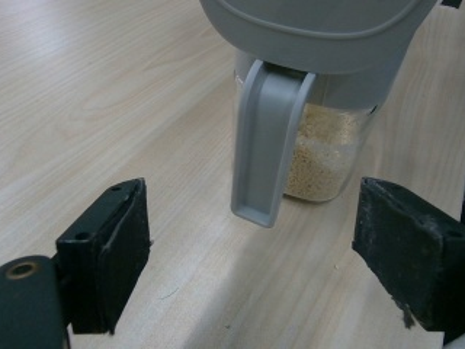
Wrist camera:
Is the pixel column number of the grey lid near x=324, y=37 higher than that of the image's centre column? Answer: yes
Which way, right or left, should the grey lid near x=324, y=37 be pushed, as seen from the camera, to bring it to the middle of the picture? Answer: left
